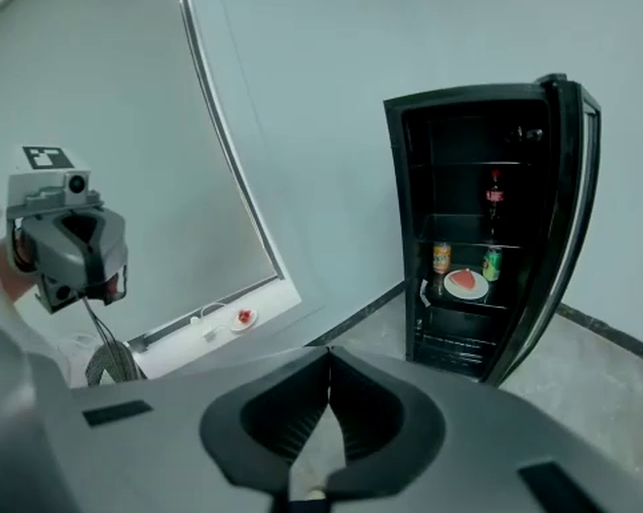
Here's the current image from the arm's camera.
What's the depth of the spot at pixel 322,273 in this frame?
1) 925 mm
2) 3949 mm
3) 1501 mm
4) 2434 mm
1
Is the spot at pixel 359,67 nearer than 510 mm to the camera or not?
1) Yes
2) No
2
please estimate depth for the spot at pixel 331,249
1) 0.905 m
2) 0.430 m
1
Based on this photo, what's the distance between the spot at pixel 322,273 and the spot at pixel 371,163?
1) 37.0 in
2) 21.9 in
2
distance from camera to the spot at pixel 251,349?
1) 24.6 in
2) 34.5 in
2
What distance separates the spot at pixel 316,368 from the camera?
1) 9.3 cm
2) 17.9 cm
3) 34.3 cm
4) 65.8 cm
1
